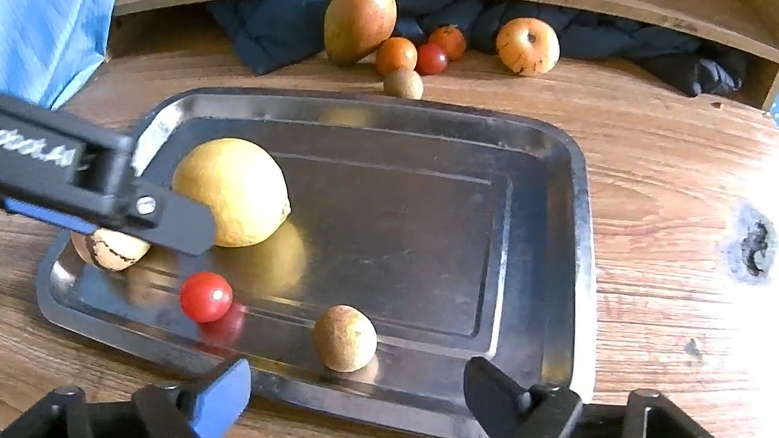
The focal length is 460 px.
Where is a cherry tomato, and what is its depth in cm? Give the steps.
Position in the image: (206, 293)
Opposite edges: (205, 271), (205, 322)
Apparent size = 322 - 271 = 51 px
Real size ≈ 2.4 cm
Distance from the camera = focal length × real size / apparent size = 460 × 2.4 / 51 = 21.6 cm
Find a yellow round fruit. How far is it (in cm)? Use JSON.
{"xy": [227, 174], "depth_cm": 21.1}
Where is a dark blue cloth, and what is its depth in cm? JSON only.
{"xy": [275, 33], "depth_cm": 34.1}
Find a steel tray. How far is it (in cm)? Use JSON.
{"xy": [444, 221], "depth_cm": 24.3}
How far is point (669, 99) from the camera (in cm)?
29.6
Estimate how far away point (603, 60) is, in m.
0.330
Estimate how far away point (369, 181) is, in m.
0.264
